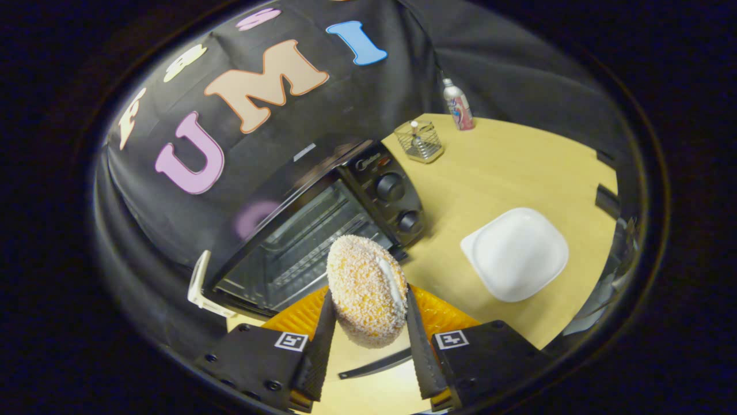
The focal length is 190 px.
Prompt: Of the spot at (395, 329) and the spot at (459, 143), which has the smaller depth?
Response: the spot at (395, 329)

Prompt: Which lies at a shorter distance from the camera: the spot at (257, 234) or the spot at (402, 188)?
Response: the spot at (257, 234)

Prompt: Tell me which of the spot at (217, 151) and the spot at (340, 280) sits nearer to the lens.
Response: the spot at (340, 280)

Prompt: distance from camera to the spot at (422, 264) in cm?
Response: 26.7 cm

Prompt: How far does the spot at (257, 234) sit from the spot at (340, 280) in cm?
Response: 11.3 cm

